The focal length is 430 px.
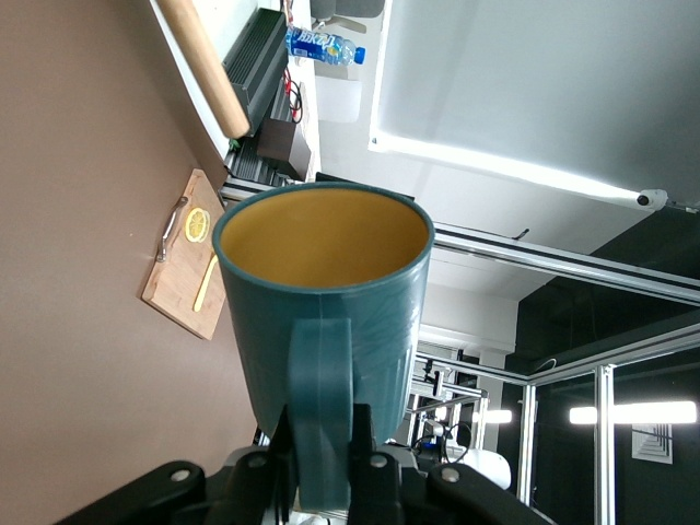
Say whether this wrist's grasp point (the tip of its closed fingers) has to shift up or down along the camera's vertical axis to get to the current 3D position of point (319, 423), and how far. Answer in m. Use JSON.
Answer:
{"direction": "up", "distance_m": 0.019}

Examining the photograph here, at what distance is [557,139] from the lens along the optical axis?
2.883 m

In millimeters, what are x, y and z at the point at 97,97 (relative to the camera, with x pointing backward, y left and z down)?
(-457, 278, -184)

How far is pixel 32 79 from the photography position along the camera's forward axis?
37.3 centimetres

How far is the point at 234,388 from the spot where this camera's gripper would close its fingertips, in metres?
1.255

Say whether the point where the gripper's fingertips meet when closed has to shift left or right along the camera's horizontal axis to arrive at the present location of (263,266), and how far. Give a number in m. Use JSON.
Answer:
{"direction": "left", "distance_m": 0.028}

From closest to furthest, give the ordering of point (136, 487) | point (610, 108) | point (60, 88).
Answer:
1. point (136, 487)
2. point (60, 88)
3. point (610, 108)

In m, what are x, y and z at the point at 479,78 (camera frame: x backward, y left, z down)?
(-2.603, -0.779, -1.166)

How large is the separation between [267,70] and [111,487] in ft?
2.539

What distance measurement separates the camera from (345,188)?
18.1cm

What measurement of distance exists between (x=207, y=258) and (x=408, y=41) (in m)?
2.227

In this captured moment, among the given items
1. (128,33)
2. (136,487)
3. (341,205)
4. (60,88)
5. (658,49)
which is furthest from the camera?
(658,49)

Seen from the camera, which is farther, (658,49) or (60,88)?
(658,49)

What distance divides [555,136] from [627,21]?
0.836 m

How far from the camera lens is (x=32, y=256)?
415 millimetres

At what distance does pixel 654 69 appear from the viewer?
227.5 centimetres

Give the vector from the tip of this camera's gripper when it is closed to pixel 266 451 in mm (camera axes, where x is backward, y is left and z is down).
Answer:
(41, 15, -9)

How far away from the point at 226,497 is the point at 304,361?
0.037 m

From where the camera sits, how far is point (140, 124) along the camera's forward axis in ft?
1.781

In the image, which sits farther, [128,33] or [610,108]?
[610,108]

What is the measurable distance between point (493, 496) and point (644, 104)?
3072 millimetres

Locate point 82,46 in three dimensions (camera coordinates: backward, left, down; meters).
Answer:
(-0.421, 0.271, -0.221)

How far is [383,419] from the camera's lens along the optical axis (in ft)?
0.538

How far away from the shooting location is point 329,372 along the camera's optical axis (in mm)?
114

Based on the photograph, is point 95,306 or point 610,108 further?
point 610,108

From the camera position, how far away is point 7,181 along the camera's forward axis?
1.214 ft

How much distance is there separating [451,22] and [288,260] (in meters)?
2.598
